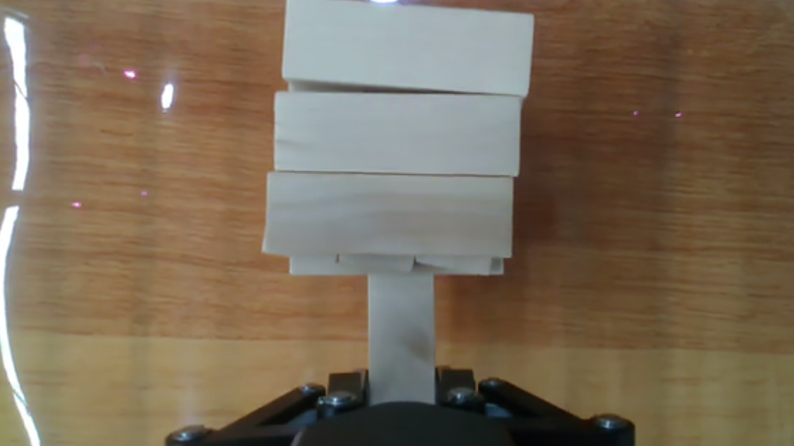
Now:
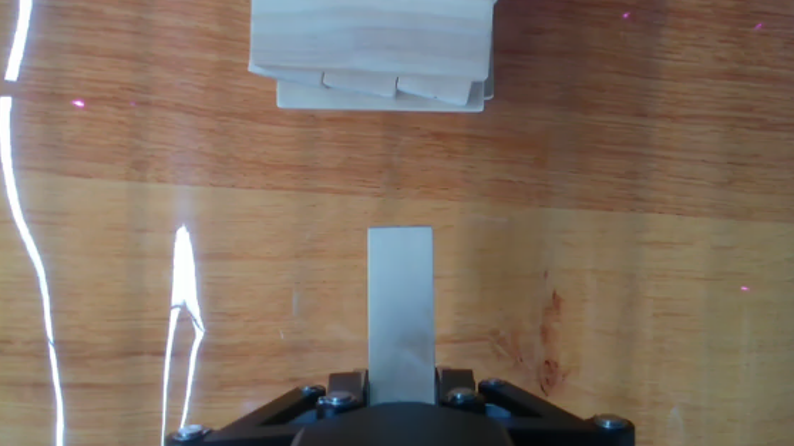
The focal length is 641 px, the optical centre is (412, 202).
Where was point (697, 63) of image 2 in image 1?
[710, 195]
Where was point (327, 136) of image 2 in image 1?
[337, 281]
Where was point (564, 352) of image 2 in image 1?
out of view
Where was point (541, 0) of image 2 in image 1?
[549, 138]
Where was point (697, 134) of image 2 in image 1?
[716, 267]
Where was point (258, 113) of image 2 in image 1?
[266, 261]
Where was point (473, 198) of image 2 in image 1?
[489, 340]
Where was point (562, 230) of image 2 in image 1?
[584, 370]
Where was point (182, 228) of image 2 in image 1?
[187, 383]
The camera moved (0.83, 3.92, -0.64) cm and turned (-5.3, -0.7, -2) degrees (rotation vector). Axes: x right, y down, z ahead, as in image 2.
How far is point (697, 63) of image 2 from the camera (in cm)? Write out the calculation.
Match in image 1: (710, 195)
Lens distortion: small
Corrected for the turn = (710, 195) rotated by (5.3, 0.7, 2) degrees = (722, 146)
Parallax in y = 146 - 63 = 83 px
Pixels from centre = 146 - 202 = -56 px
Depth = (focal length · move down - pixels from centre · move ahead) / parallax = (641 · 3.92 - (-56) · (-0.64)) / 83 = (2512.72 - 35.84) / 83 = 2476.88 / 83 = 29.8 cm
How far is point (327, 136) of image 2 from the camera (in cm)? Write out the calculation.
Match in image 1: (337, 281)
Lens distortion: small
Corrected for the turn = (337, 281) rotated by (5.3, 0.7, 2) degrees = (344, 219)
Parallax in y = 219 - 136 = 83 px
Pixels from centre = 219 - 202 = 17 px
Depth = (focal length · move down - pixels from centre · move ahead) / parallax = (641 · 3.92 - 17 · (-0.64)) / 83 = (2512.72 - (-10.88)) / 83 = 2523.6 / 83 = 30.4 cm
